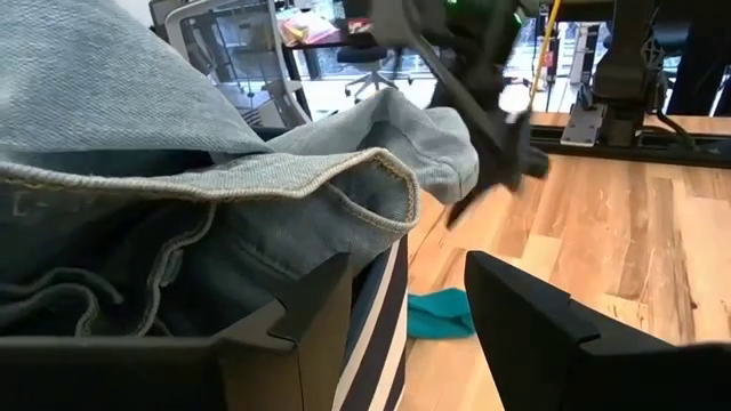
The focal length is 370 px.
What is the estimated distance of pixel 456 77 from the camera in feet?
0.920

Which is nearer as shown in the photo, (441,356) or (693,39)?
(441,356)

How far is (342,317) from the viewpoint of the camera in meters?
0.089

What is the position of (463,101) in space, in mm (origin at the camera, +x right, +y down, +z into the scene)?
(74, -85, 287)

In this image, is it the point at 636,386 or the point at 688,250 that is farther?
the point at 688,250

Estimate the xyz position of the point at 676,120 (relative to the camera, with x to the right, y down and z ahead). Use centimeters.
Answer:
(59.5, -17.2, 70.5)

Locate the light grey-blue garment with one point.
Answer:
(173, 150)

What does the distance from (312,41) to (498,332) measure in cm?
258.7

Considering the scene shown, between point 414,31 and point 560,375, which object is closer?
point 560,375

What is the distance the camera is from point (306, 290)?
0.079 m

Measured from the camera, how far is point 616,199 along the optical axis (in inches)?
22.28

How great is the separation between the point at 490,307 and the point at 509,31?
0.844 feet

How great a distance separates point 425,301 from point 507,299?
38.4 centimetres

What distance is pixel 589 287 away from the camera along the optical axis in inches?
17.46

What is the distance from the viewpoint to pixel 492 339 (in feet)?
0.284

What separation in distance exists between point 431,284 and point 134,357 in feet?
1.552

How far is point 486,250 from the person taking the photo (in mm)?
525

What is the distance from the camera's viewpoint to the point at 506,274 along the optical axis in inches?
3.35
